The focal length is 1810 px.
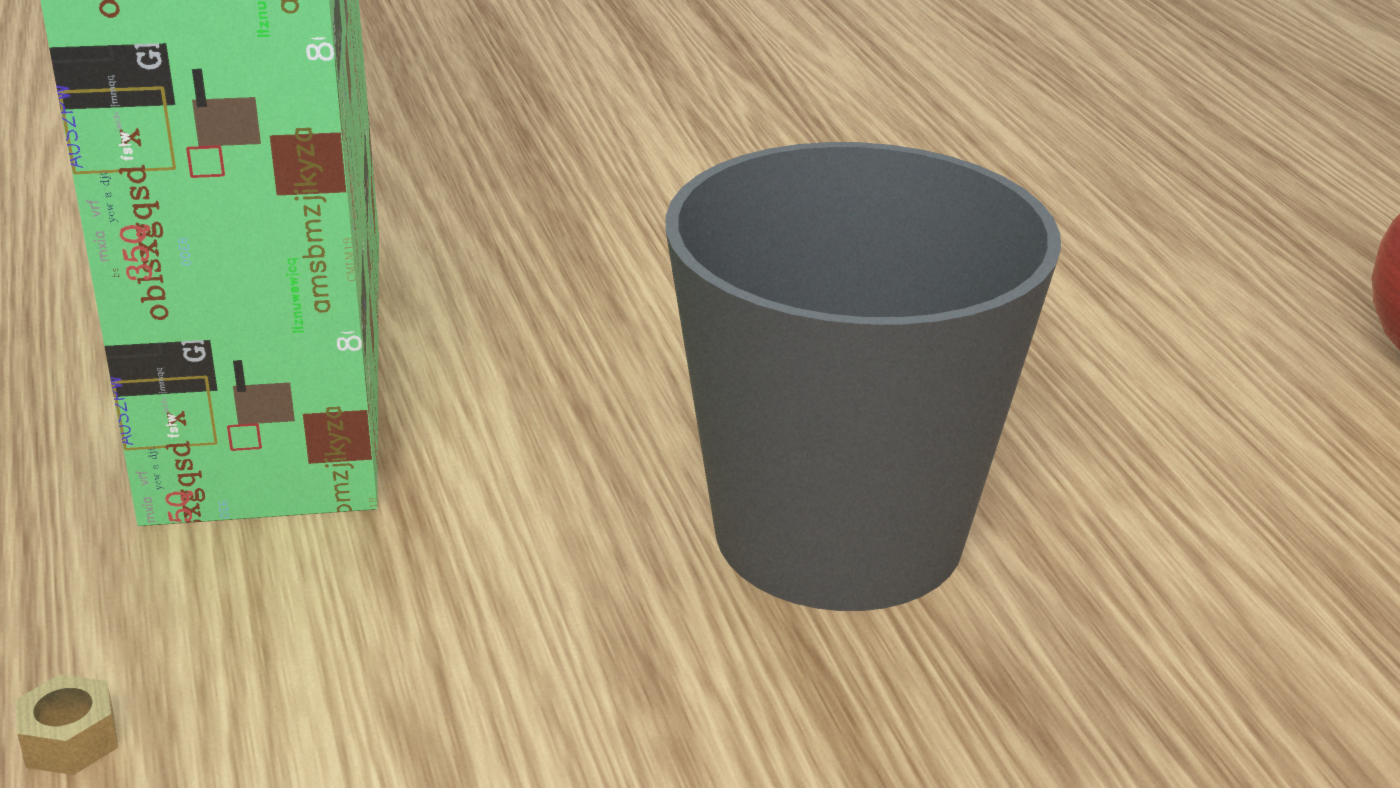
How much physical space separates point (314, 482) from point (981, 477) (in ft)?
0.553

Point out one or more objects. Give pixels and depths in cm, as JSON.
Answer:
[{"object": "nut", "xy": [58, 711], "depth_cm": 39.9}]

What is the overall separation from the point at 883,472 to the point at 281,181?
15.3 cm

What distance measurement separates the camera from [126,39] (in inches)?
15.50

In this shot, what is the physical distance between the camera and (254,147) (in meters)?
0.411

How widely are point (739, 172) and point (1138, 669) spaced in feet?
0.501

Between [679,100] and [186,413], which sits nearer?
[186,413]

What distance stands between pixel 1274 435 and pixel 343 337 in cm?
25.8

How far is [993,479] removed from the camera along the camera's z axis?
487 mm

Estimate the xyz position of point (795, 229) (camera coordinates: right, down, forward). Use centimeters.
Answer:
(2.4, -4.2, 46.1)

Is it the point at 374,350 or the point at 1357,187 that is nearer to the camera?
the point at 374,350

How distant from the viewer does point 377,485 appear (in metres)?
0.478

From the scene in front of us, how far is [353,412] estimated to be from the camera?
45.3 centimetres

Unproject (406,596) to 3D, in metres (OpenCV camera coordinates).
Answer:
(-0.072, 0.049, 0.441)

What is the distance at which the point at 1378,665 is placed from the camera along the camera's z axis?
42.6 cm

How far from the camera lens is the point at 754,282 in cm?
46.0

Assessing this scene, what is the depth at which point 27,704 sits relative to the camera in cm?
39.2

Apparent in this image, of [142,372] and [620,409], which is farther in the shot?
[620,409]
